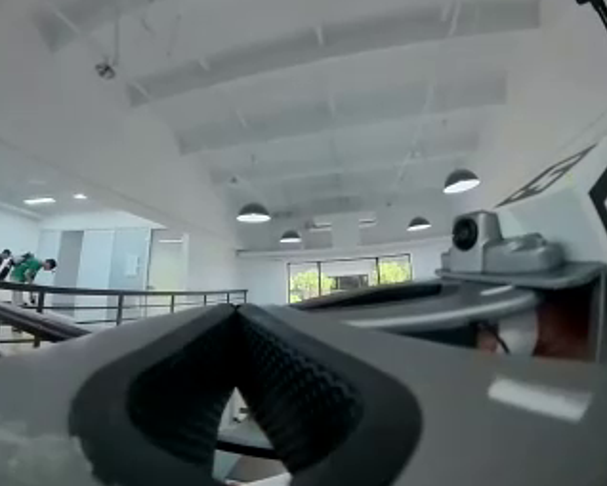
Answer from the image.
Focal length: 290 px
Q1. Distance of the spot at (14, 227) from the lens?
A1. I'd say 4.37m.

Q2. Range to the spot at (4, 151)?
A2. Looks like 1.61m.

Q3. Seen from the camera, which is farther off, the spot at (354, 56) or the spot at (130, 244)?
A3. That's the spot at (130, 244).

